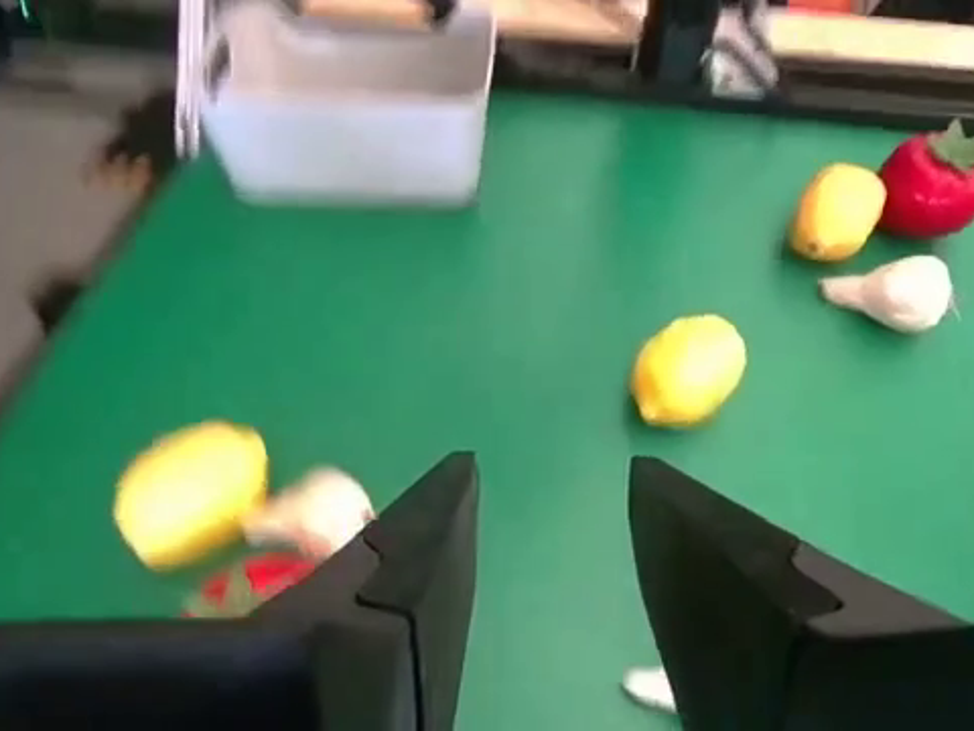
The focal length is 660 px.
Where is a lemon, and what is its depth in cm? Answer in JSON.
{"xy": [688, 366], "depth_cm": 33.5}
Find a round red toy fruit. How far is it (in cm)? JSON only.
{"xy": [942, 169], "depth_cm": 40.6}
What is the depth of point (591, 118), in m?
0.530
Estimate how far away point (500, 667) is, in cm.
28.8
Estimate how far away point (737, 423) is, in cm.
36.2
